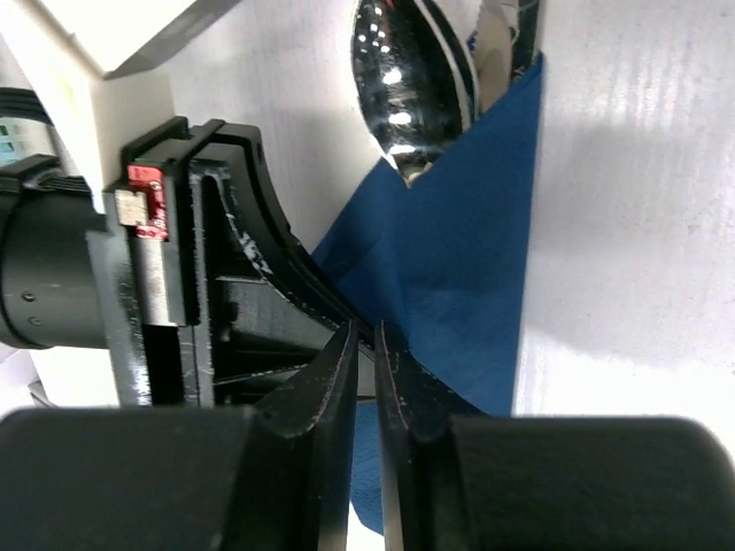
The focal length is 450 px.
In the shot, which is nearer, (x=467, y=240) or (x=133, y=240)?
(x=133, y=240)

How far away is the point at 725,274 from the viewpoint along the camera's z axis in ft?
0.42

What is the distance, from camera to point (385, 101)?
6.25 inches

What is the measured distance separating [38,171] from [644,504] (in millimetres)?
166

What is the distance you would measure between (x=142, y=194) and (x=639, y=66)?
0.14 meters

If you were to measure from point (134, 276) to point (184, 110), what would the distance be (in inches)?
5.40

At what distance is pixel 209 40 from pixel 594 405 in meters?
0.23

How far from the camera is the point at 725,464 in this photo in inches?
1.21

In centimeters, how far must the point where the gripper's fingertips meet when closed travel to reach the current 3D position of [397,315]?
4.0

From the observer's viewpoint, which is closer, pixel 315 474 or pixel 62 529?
pixel 62 529

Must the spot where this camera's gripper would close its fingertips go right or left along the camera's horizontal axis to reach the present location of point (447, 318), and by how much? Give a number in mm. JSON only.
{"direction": "right", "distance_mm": 34}

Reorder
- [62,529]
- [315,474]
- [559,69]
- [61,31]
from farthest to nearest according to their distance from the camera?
[559,69]
[61,31]
[315,474]
[62,529]

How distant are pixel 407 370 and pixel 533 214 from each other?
8.1cm

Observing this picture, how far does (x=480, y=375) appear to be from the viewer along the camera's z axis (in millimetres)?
183

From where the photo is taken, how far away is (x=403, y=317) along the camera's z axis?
18.7 cm

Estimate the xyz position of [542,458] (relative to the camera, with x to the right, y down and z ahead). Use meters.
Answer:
(0.012, 0.013, 0.031)

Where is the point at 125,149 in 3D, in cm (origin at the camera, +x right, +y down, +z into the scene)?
(-6.5, -3.3, 12.0)

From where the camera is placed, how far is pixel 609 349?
155 mm

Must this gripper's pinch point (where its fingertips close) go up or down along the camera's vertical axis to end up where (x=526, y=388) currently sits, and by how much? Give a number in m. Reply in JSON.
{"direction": "down", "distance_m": 0.029}

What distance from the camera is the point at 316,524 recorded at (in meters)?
0.06

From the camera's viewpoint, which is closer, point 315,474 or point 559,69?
point 315,474

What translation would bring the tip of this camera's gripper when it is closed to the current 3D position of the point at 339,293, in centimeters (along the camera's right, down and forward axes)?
(-0.9, -1.0, 2.2)

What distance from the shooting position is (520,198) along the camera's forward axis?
0.497 feet

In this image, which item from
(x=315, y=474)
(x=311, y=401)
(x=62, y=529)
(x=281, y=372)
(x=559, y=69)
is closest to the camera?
(x=62, y=529)

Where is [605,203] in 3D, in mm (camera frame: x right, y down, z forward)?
(75, -21, 138)

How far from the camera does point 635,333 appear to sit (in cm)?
14.9

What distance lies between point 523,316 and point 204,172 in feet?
0.40
